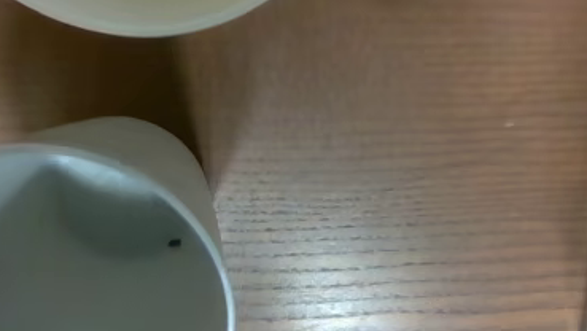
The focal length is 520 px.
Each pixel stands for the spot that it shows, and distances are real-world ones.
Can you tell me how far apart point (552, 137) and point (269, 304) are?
13.0cm

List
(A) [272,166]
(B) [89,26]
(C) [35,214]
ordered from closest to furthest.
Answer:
(B) [89,26] < (C) [35,214] < (A) [272,166]

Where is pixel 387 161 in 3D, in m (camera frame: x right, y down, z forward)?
(0.035, -0.001, 0.193)

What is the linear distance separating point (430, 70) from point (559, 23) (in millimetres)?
51

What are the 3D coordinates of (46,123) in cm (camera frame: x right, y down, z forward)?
(-8.1, -1.4, 17.8)

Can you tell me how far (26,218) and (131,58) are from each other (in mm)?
60

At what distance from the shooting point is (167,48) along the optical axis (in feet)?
0.573

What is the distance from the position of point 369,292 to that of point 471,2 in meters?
0.116

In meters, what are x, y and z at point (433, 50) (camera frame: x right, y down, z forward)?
(0.050, -0.041, 0.184)

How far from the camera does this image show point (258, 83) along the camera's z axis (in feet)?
0.593

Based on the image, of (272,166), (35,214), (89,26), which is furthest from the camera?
(272,166)

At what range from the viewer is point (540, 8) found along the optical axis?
183mm

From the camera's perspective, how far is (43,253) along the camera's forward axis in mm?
166

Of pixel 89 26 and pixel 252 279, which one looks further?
pixel 252 279

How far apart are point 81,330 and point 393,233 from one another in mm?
115

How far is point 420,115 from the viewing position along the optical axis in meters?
0.189

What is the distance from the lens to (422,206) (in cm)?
19.9

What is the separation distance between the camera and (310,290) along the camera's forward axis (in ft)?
0.669

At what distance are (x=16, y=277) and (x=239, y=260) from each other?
7.5cm

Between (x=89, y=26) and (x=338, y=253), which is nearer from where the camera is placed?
(x=89, y=26)

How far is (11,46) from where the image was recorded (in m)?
0.170

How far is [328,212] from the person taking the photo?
19.6 cm
